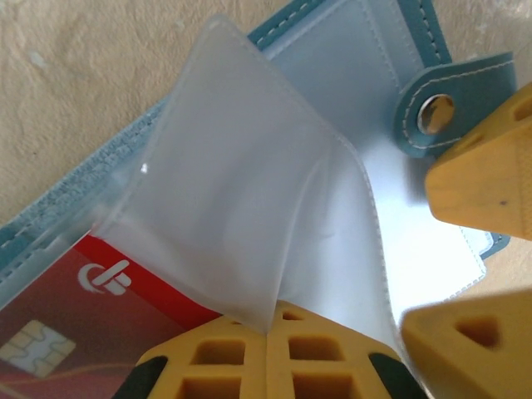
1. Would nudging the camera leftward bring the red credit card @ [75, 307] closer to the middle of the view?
yes
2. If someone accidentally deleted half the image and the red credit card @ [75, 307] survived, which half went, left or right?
right
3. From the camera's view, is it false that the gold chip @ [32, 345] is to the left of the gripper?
no
